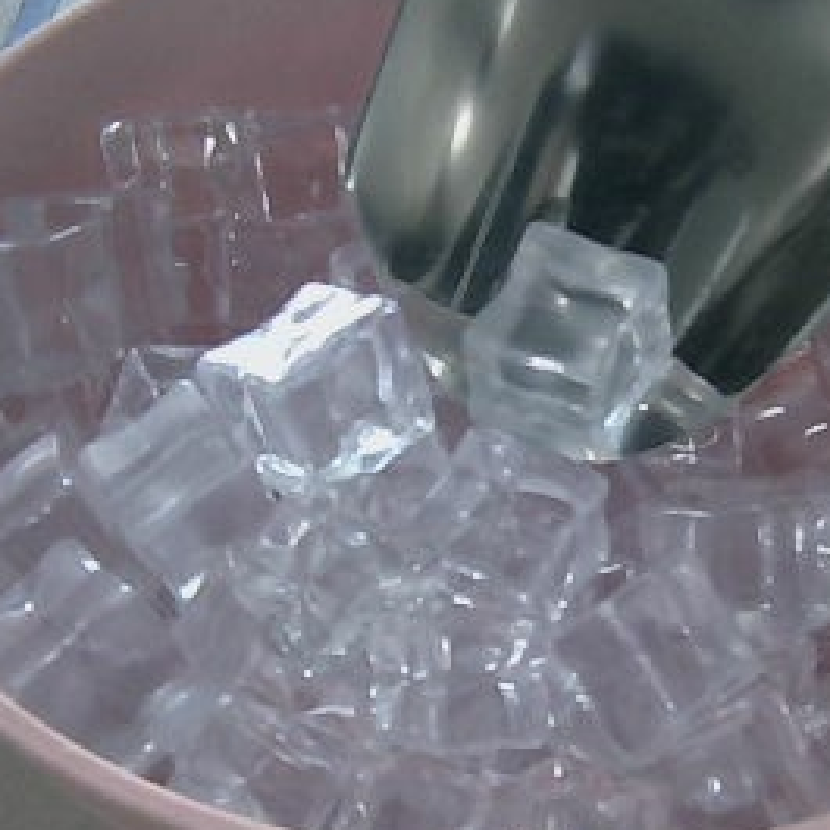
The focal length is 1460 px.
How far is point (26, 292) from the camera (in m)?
0.223
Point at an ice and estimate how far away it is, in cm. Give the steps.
Position in the image: (330, 386)
Edges: (254, 437), (405, 335)
Apparent span = √((405 - 254)² + (437 - 335)²) = 182 px
Actual span ≈ 2.7 cm
Distance = focal length × actual span / apparent span = 1460 × 2.7 / 182 = 21.7 cm
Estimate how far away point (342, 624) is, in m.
0.198
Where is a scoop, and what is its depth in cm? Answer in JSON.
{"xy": [706, 48], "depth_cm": 18.2}
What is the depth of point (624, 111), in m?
0.188
